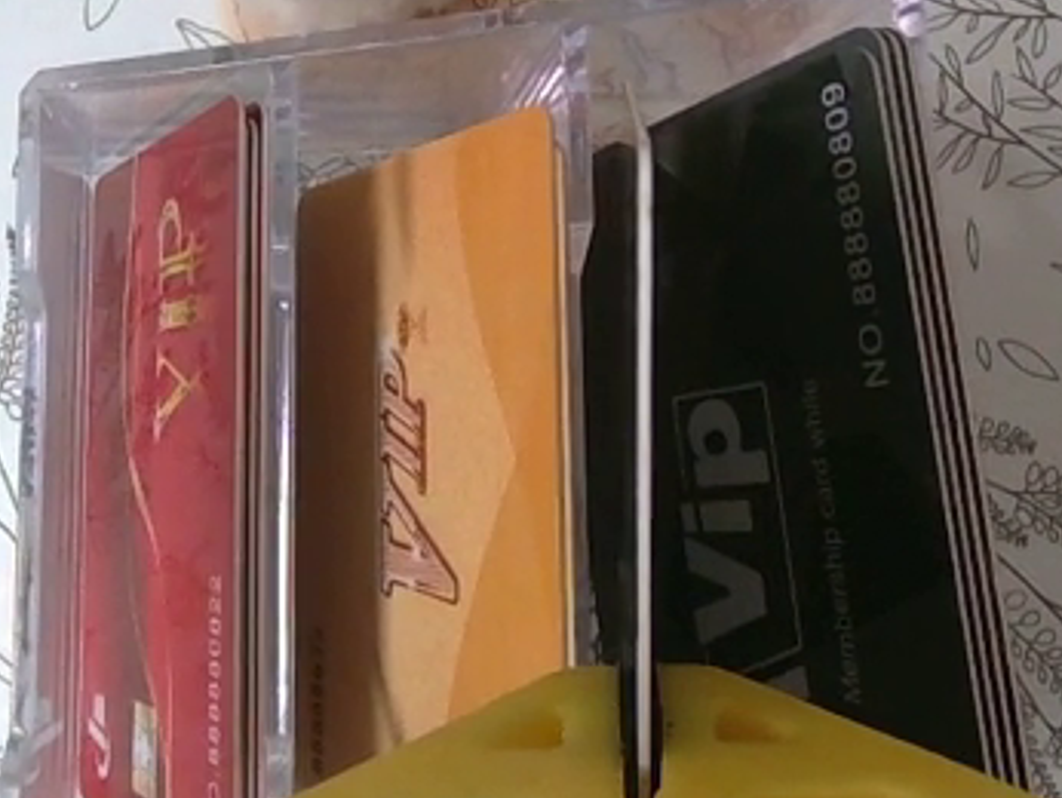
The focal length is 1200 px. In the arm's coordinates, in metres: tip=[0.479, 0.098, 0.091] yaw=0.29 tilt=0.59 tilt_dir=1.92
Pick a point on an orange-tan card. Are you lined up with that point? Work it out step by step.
Orange-tan card: at (434, 593)
Where the gripper would land: (655, 605)
Gap right in the image: about -0.022 m
Gap up in the image: about 0.007 m
Image right, in the arm's axes = (cos(yaw), sin(yaw)) = (cos(0.29), sin(0.29)) = (0.958, 0.286)
Image up, in the arm's axes = (-sin(yaw), cos(yaw)) = (-0.286, 0.958)
Move = gap right * image right + gap up * image up = -0.022 * (0.958, 0.286) + 0.007 * (-0.286, 0.958) = (-0.023, 0.000) m
Target = tip + move = (0.479, 0.098) + (-0.023, 0.000) = (0.456, 0.098) m
Length of the move = sqrt((-0.023)^2 + 0.000^2) = 0.023 m
Lined up (within 0.02 m)? 0.023 >= 0.02, so no
